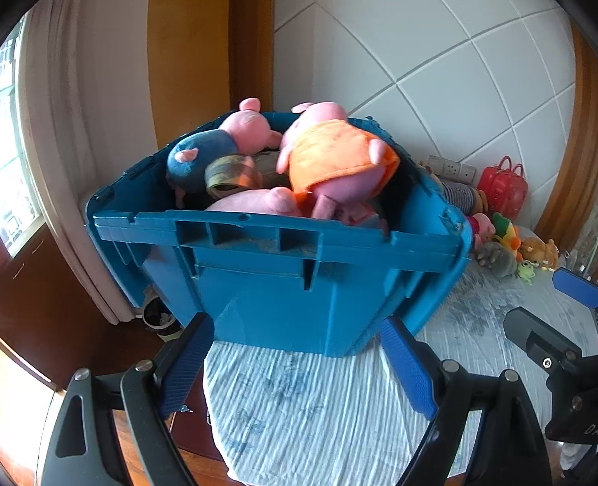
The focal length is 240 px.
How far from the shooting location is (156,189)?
0.305 metres

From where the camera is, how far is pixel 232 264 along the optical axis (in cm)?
21.4

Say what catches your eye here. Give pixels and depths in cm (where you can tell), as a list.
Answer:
- orange dress (334, 158): 22.2 cm
- red handbag (502, 186)
- blue plastic crate (264, 296): 27.2 cm

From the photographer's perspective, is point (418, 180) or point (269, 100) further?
point (269, 100)

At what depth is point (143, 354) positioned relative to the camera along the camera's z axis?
3.308 ft

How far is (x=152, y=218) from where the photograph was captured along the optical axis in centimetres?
18.9

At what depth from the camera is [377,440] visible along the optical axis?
0.267 m

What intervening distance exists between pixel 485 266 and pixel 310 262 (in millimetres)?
684

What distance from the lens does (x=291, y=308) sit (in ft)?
0.930

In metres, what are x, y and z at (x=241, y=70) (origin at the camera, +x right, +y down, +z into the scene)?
(-0.178, -0.544, 0.598)

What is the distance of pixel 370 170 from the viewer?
0.220 meters

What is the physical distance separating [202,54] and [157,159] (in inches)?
19.71

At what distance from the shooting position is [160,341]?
1.085m

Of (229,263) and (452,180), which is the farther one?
(452,180)

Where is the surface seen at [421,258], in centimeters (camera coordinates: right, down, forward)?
(10.3, 1.3, 18.4)

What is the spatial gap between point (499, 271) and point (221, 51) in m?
1.052

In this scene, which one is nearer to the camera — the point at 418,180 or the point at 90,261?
the point at 418,180

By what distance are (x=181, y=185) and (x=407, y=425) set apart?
0.517 metres
